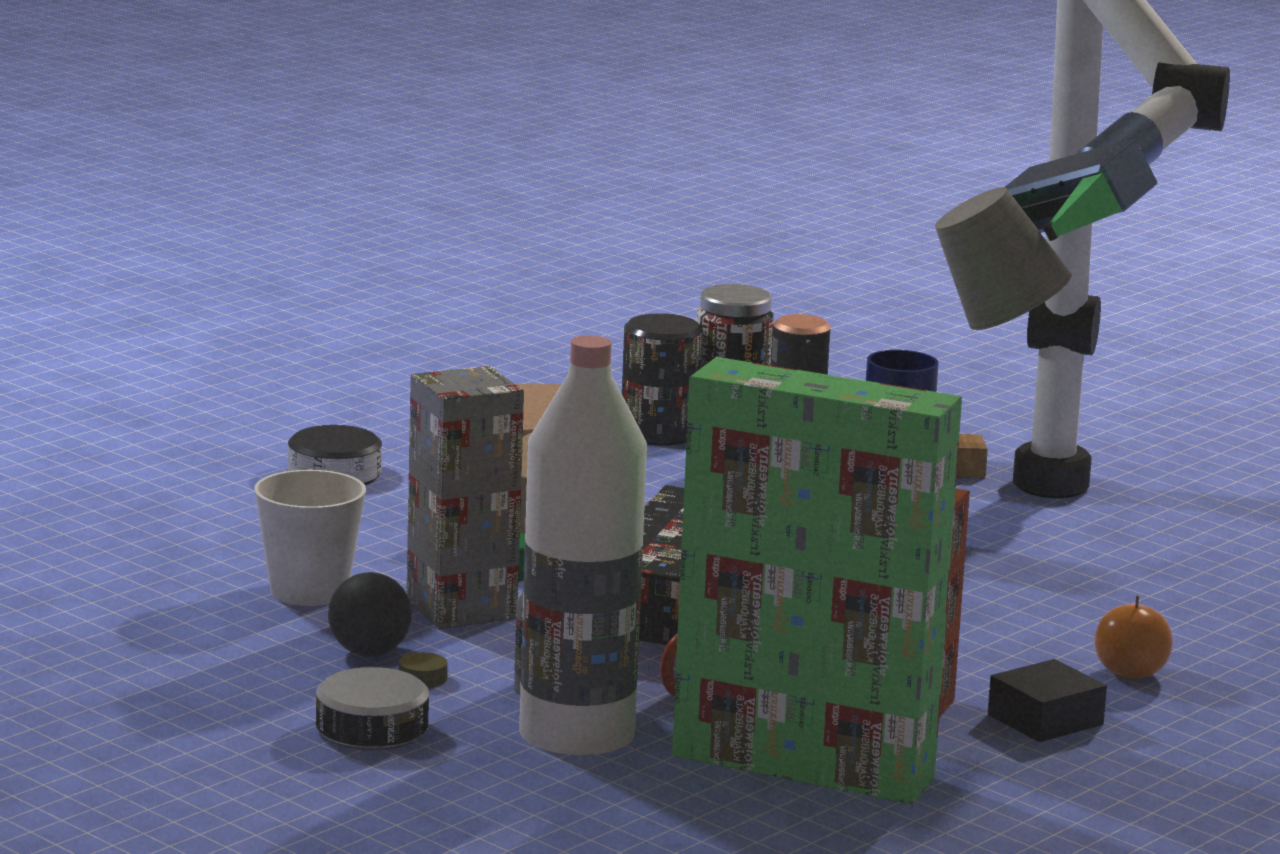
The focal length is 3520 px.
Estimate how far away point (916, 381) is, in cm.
319.7
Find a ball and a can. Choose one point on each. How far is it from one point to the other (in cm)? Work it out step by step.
Ball: pixel (370, 614), depth ~ 276.6 cm
Can: pixel (660, 373), depth ~ 328.9 cm
Offset in the image plane ~ 30.3 cm
Depth offset = 328.9 - 276.6 = 52.3 cm
Distance = sqrt(offset in the image plane**2 + depth offset**2) = sqrt(30.3**2 + 52.3**2) = 60.4 cm
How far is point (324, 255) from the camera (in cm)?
387.6
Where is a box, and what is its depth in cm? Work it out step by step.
Location: (464, 495)
Opposite edges: (462, 625), (467, 368)
Size in the image = sqrt((467 - 462)**2 + (625 - 368)**2) = 257 px
Real size ~ 20.9 cm
Distance from the camera = focal length * real size / size in the image = 3520 * 20.9 / 257 = 286.3 cm
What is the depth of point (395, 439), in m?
3.30
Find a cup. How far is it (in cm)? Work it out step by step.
Location: (309, 532)
Opposite edges: (262, 538), (356, 538)
Size in the image = 356 - 262 = 94 px
Real size ~ 7.7 cm
Distance from the camera = focal length * real size / size in the image = 3520 * 7.7 / 94 = 288.3 cm
